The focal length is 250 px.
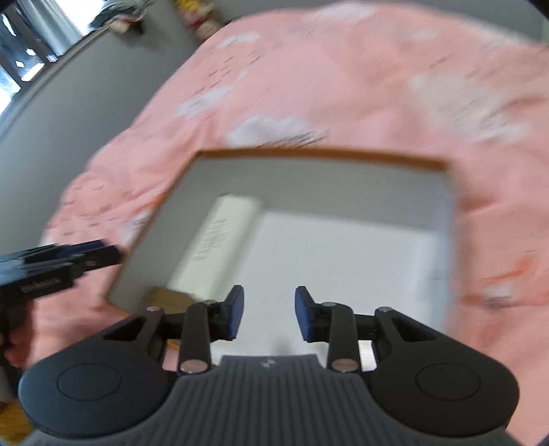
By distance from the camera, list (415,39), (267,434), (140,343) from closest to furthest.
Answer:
(267,434), (140,343), (415,39)

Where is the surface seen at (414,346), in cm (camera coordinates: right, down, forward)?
(4.2, 3.3, 5.9)

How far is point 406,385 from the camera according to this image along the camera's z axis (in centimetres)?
4.6

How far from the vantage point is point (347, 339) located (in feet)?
0.229

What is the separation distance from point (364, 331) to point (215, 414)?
63mm

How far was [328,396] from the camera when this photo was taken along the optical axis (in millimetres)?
46

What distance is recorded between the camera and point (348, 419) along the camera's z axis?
3.8cm

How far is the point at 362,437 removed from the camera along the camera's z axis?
33 mm

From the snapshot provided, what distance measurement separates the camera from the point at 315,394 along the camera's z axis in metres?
0.047

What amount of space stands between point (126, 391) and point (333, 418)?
0.045 meters

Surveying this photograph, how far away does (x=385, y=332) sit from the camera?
7.1 cm

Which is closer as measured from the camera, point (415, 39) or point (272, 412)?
point (272, 412)

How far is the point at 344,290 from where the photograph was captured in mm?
253

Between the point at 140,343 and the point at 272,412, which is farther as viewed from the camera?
the point at 140,343

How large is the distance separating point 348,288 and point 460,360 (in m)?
0.208

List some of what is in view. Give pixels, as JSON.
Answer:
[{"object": "flat white packet", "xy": [220, 237]}]

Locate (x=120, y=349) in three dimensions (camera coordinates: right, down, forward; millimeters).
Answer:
(-41, 33, 58)
